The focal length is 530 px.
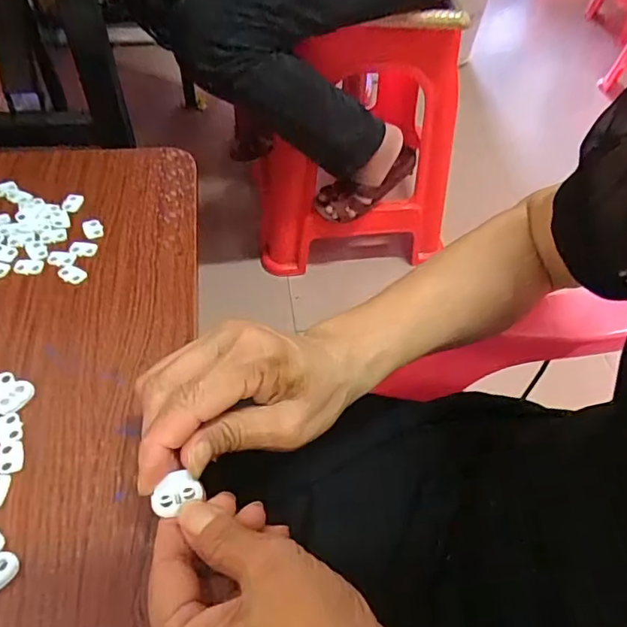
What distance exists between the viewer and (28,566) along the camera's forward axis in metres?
0.256

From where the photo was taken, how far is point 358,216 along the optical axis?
1013 mm

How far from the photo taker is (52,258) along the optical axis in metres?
0.390

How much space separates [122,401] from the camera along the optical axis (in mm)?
319

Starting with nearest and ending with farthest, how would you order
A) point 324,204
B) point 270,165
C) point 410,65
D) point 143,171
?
point 143,171 < point 410,65 < point 324,204 < point 270,165

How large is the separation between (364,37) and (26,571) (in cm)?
80.3

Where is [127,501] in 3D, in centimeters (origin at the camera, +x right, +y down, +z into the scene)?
(-9.8, 10.0, 27.9)

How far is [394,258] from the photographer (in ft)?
3.784

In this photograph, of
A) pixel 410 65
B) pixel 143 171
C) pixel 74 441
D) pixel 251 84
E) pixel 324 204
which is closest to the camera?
pixel 74 441

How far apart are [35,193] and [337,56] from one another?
54.3 cm

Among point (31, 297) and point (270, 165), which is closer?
point (31, 297)

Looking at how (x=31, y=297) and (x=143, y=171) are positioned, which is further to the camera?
(x=143, y=171)

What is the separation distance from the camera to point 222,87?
0.764 meters

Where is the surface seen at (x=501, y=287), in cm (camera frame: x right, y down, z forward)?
(13.3, -1.7, 37.3)

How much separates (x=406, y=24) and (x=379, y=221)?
34.0cm

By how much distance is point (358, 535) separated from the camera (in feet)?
1.245

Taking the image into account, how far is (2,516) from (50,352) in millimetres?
107

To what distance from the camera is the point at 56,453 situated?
29.7 cm

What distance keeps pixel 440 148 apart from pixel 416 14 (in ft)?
0.846

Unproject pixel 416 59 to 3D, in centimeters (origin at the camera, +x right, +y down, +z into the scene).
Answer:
(16.7, -40.5, 88.1)

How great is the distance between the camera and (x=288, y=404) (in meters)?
0.267

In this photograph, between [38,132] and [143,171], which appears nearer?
[143,171]

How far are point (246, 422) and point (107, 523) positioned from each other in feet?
0.302
